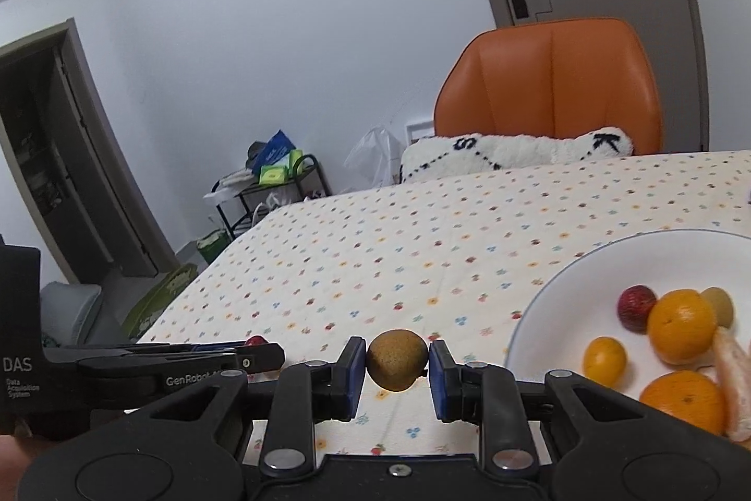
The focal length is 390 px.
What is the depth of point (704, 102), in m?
1.161
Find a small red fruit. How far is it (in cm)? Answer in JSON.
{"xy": [636, 301], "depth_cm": 18.4}
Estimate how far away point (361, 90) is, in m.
1.643
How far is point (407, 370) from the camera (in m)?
0.128
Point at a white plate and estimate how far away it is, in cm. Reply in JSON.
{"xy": [555, 313], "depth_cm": 19.3}
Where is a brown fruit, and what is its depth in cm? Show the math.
Location: (398, 353)
Edge pixels: (379, 385), (412, 331)
Span in pixels = √((412 - 379)² + (385 - 331)²) = 63 px
Actual span ≈ 2.2 cm
Distance from the camera = focal length × actual span / span in pixels = 390 × 2.2 / 63 = 13.6 cm
